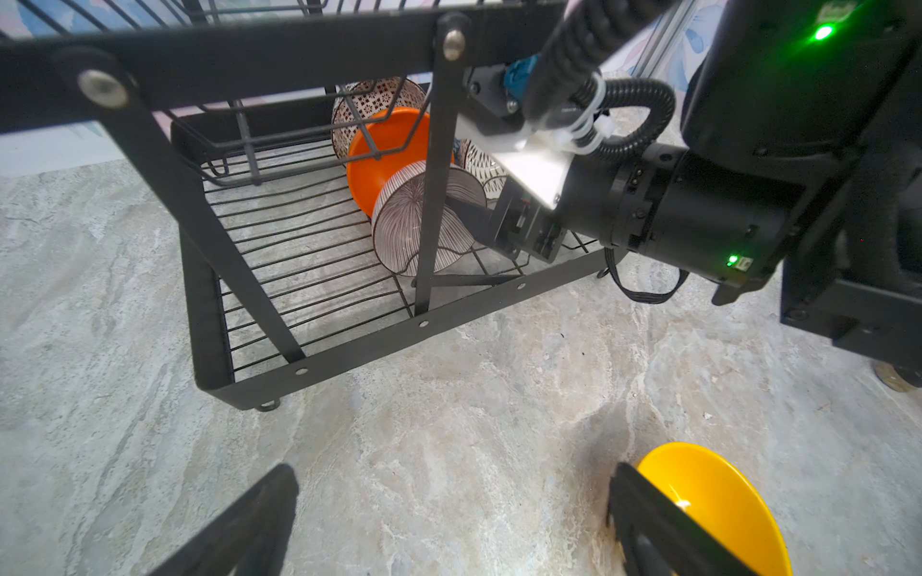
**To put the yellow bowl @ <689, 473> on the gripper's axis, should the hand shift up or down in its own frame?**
down

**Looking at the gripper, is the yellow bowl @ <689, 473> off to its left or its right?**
right

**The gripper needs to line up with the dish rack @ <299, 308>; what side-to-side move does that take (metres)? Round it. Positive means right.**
-0.15

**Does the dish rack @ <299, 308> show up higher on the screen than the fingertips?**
yes

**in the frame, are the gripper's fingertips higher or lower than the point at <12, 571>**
higher

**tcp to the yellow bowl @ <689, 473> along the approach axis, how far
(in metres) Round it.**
0.10

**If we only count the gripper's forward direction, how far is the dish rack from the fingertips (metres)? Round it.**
0.21

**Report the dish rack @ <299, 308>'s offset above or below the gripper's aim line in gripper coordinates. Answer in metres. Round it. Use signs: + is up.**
-0.06

